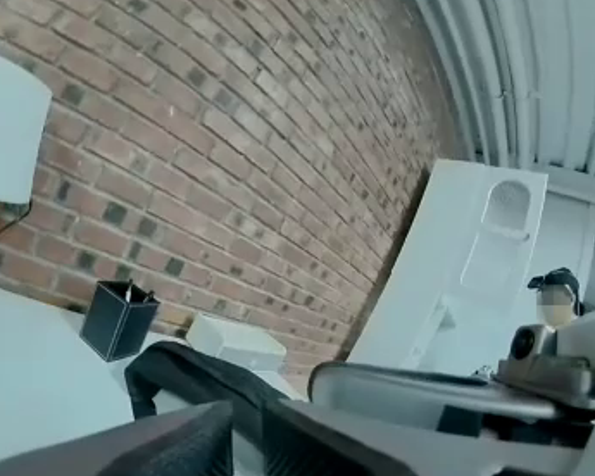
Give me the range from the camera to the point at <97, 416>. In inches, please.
Close to 8.5 in.

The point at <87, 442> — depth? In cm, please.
Estimated at 4.8 cm.

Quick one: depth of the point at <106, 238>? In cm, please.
About 44.6 cm.

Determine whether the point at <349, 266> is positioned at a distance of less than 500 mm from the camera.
no

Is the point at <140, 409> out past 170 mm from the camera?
yes

